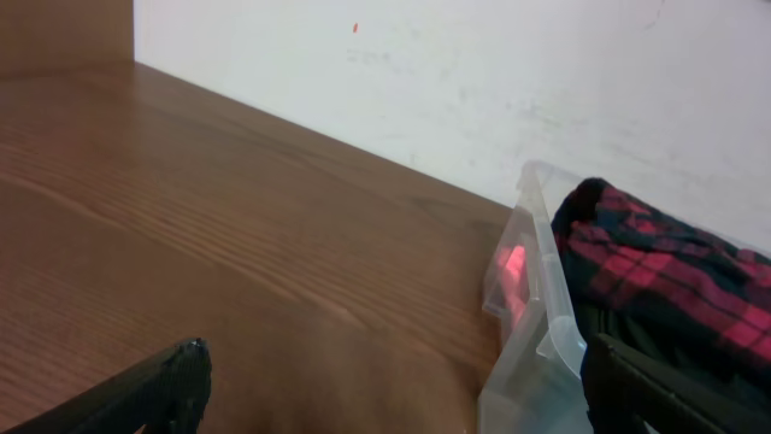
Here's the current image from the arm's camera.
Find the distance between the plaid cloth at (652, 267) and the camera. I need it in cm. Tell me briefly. Depth: 25.8cm.
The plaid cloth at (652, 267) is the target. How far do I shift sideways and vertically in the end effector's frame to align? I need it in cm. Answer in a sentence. The gripper should go 17.6cm to the right and 7.1cm down.
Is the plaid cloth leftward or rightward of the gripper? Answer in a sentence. The answer is right.
